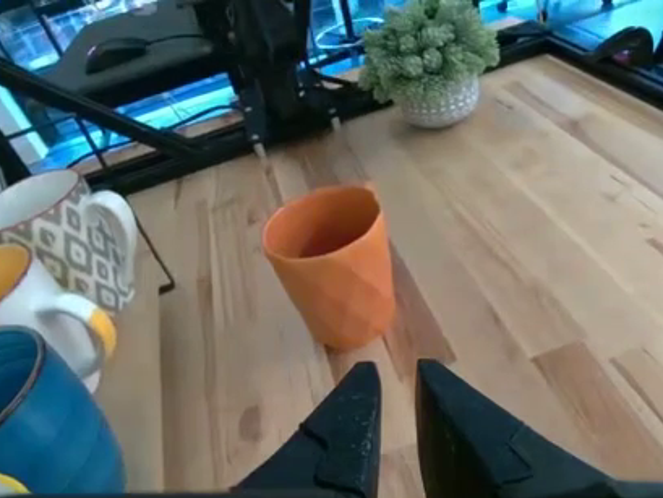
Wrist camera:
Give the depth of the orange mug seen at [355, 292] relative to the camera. Roughly 36.5 centimeters from the viewpoint.
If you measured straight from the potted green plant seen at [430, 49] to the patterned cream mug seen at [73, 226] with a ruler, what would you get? ~39.0 centimeters
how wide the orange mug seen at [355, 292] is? My estimate is 7.9 centimeters.
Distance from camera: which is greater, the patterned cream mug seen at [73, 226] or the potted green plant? Probably the potted green plant.
